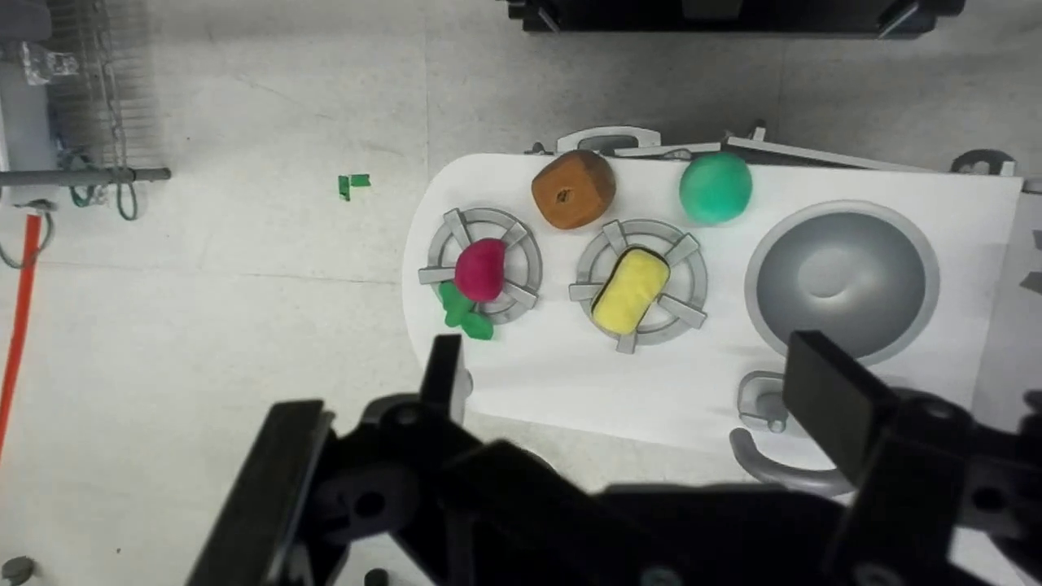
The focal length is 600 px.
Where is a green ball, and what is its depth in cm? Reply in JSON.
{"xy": [715, 188], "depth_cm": 54.9}
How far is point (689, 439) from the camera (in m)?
0.65
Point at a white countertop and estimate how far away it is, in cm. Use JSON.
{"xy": [570, 378], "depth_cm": 67.2}
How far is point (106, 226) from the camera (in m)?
1.40
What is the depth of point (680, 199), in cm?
57.8
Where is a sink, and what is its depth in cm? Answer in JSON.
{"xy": [847, 273], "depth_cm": 57.5}
